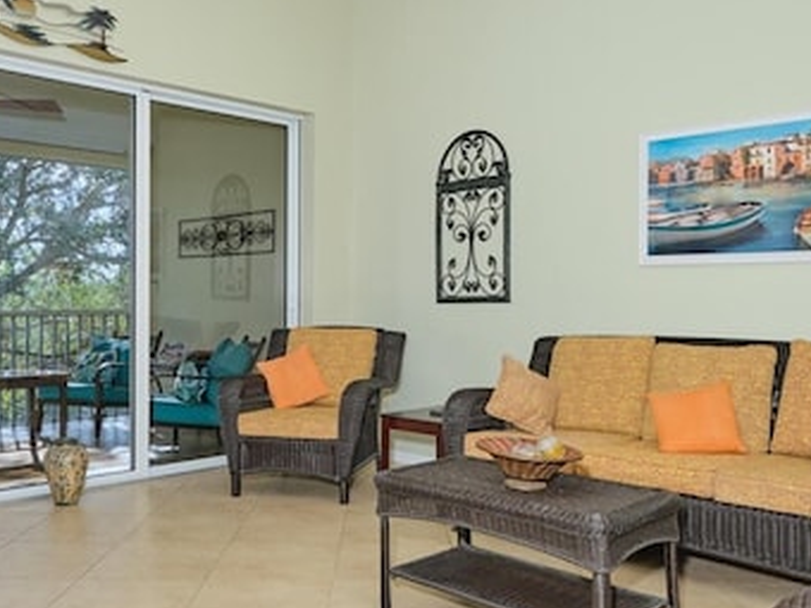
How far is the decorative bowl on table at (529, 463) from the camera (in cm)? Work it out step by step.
Endpoints: (480, 451), (579, 452)
Real size ≈ 30.1 cm
Size in pixels = √((579 - 480)² + (452 - 451)²) = 99 px
Focal length ≈ 820 px
Depth = focal length × real size / size in pixels = 820 × 30.1 / 99 = 249.3 cm
